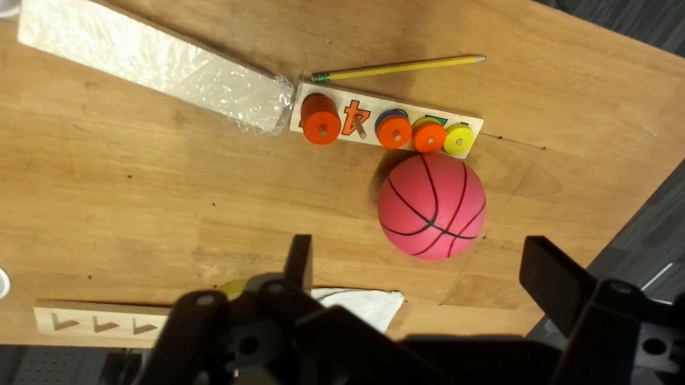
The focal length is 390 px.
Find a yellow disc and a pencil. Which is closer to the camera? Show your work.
Yellow disc: pixel (460, 134), depth ~ 43.8 cm
Pencil: pixel (322, 76), depth ~ 38.7 cm
Comparison: 38.7 < 43.8
Closer to the camera: pencil
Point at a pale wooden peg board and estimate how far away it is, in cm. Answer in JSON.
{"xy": [70, 318], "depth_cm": 50.8}
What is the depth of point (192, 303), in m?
0.105
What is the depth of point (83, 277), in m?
0.491
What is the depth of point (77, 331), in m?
0.520
